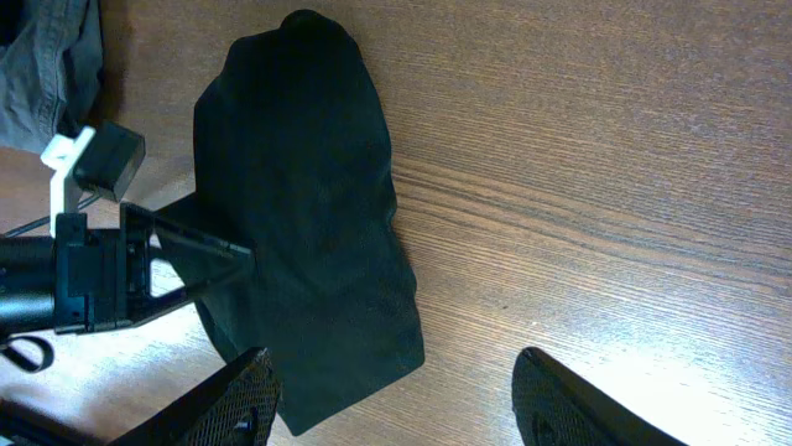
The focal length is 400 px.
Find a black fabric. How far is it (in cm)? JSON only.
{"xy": [292, 197], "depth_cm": 27.0}
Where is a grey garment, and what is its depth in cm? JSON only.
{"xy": [51, 60], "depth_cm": 32.7}
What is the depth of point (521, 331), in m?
0.286
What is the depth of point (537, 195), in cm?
27.4
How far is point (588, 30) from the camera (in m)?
0.256
